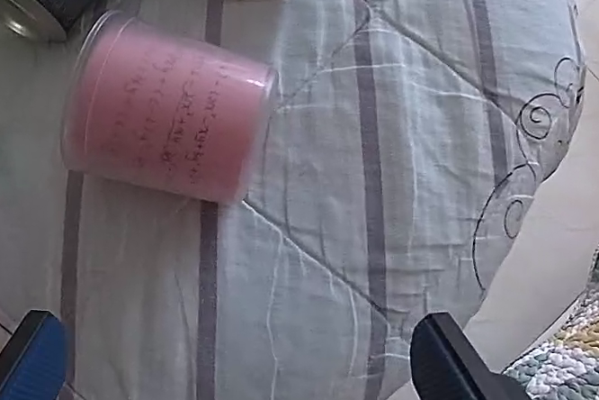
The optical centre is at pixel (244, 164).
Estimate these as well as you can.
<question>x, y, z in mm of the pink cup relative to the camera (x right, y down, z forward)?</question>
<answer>(-25, -23, 188)</answer>
